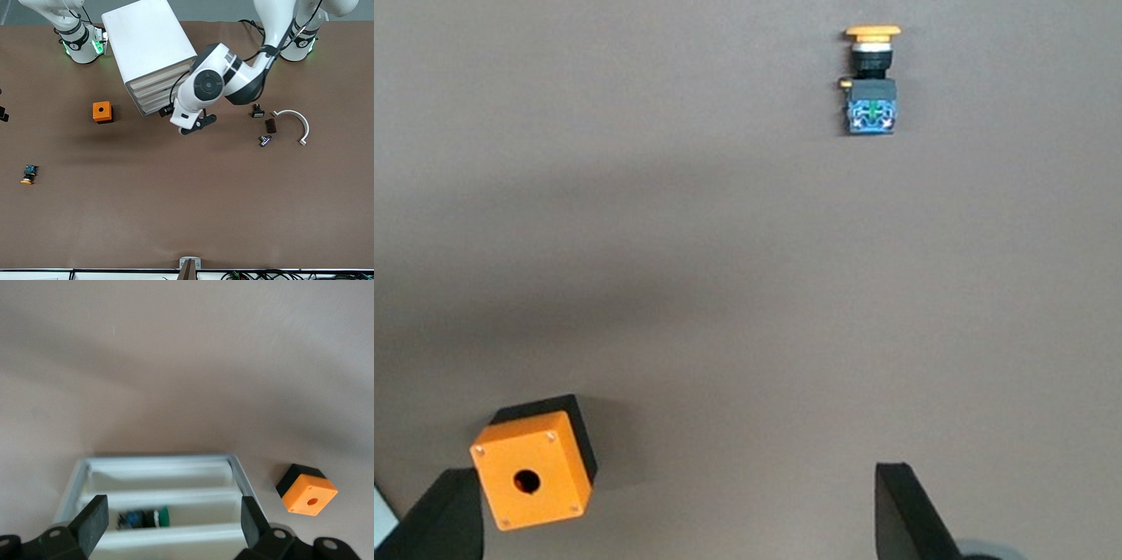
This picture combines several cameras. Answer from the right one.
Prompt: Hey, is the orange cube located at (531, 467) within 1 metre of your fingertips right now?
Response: yes

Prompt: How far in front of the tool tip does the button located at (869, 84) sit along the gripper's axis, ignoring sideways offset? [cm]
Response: Looks like 34.0 centimetres.

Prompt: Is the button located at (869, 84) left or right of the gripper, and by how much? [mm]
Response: Approximately 121 millimetres to the right.

